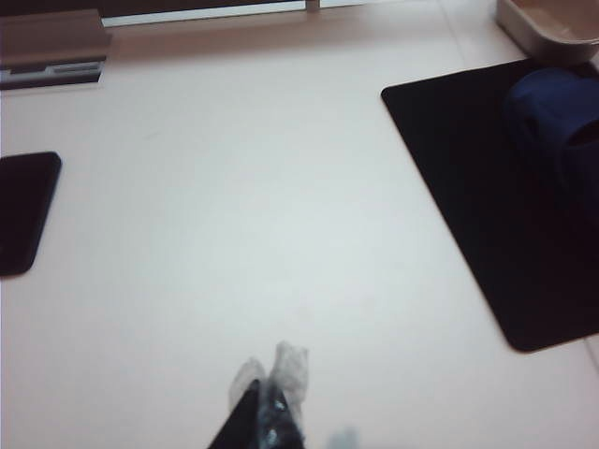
farther from camera (pixel (345, 359) vs the black mat at (487, 196)):
The black mat at (487, 196).
farther from camera (pixel (440, 206) vs pixel (492, 324)):
Pixel (440, 206).
farther from camera (pixel (425, 23) vs pixel (1, 246)):
Pixel (425, 23).
farther from camera (pixel (586, 198) vs pixel (196, 31)):
Pixel (196, 31).
measured distance pixel (1, 246) to the black mat at (487, 196):
51.8 cm.
